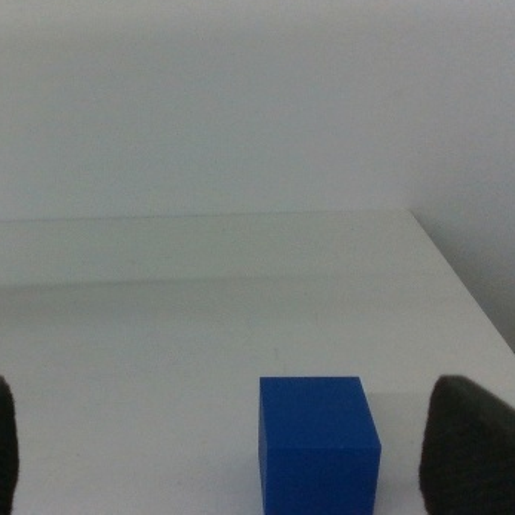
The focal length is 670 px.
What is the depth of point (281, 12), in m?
0.565
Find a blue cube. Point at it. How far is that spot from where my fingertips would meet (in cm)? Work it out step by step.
Where the fingertips would meet: at (215, 432), depth: about 11.9 cm
Blue cube: at (318, 443), depth: about 29.5 cm
Forward = object depth - fingertip depth = 29.5 - 11.9 = 17.6 cm
Right of the fingertips: about 5.6 cm
Down from the fingertips: about 5.2 cm
Total distance = sqrt(forward^2 + right^2 + down^2) = sqrt(17.6^2 + 5.6^2 + 5.2^2) = 19.2 cm
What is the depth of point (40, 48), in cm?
57.8
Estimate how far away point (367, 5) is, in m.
0.562
